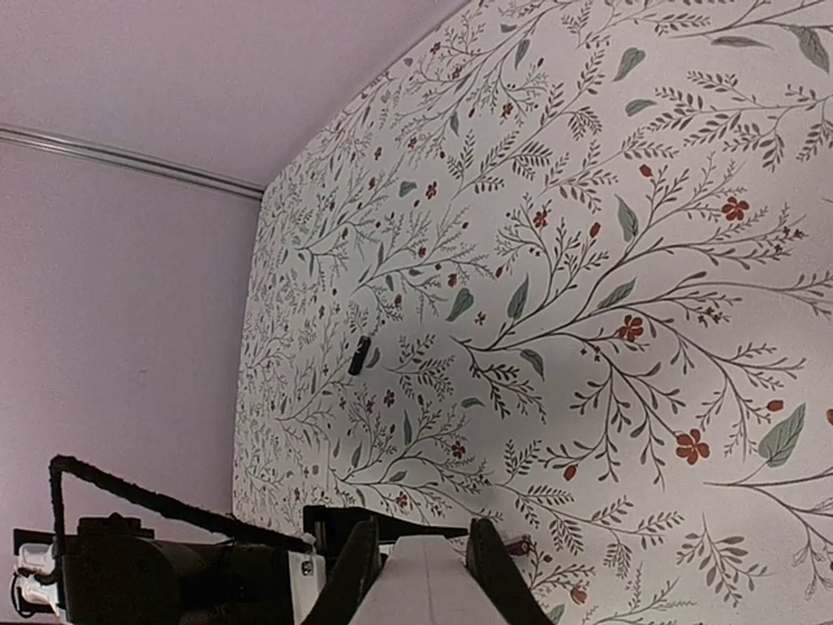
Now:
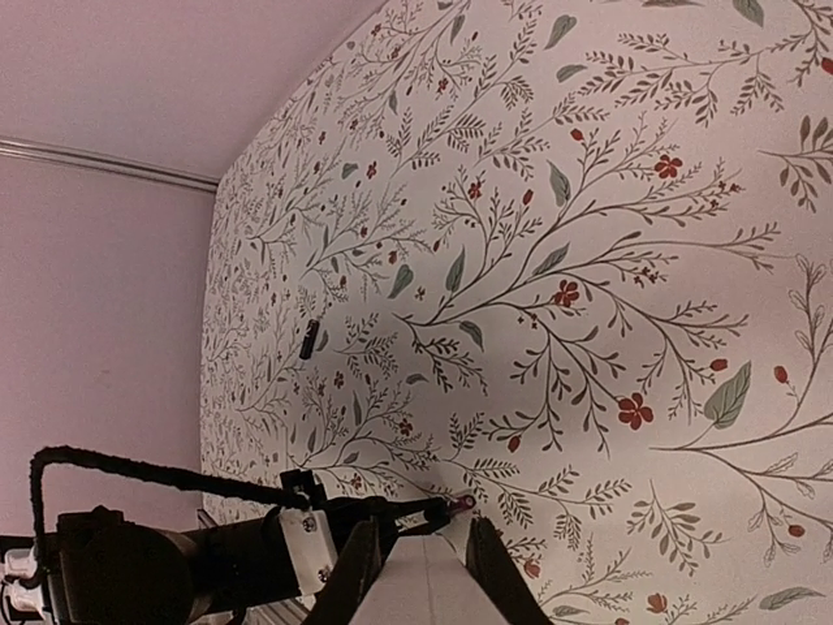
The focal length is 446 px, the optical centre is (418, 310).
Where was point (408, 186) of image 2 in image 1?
[470, 210]
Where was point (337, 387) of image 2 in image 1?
[387, 405]
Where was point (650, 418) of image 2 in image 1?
[706, 454]
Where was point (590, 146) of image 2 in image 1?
[658, 183]
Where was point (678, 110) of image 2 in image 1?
[746, 152]
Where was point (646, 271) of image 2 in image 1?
[710, 311]
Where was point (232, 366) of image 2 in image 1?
[273, 375]
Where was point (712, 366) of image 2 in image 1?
[769, 406]
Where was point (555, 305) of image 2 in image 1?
[619, 339]
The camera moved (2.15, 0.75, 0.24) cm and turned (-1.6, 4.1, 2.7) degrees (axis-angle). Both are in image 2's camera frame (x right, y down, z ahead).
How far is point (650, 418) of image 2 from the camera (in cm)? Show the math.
In image 1: (706, 454)
Lens distortion: too large to triangulate
Estimated depth ≈ 19.4 cm
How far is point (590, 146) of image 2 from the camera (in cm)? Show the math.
In image 1: (658, 183)
Lens distortion: too large to triangulate
Estimated depth ≈ 23.4 cm
